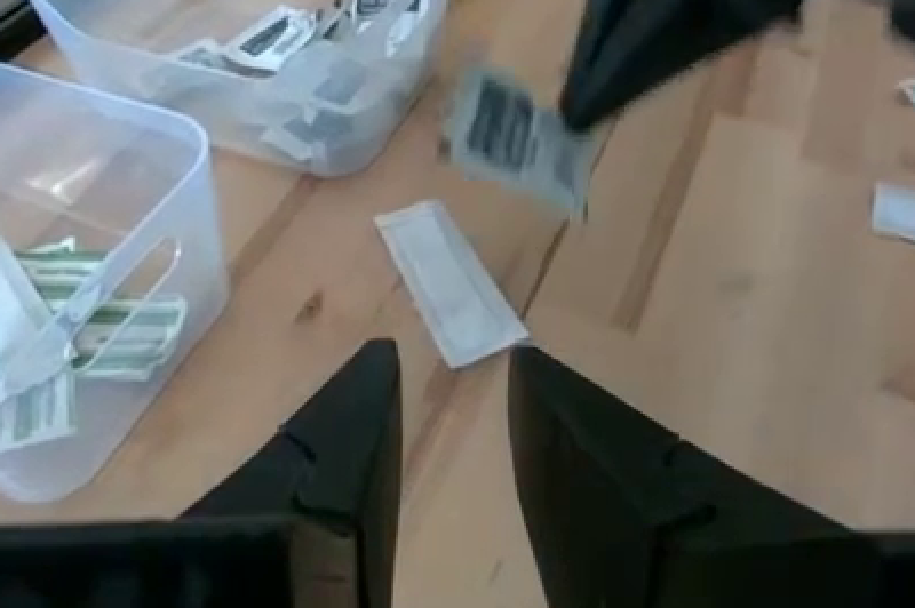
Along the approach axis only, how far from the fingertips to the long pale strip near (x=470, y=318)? roughly 0.182 metres
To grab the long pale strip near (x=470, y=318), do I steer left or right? right
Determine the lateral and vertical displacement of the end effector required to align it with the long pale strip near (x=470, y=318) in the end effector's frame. 0.021 metres to the right, then 0.077 metres down
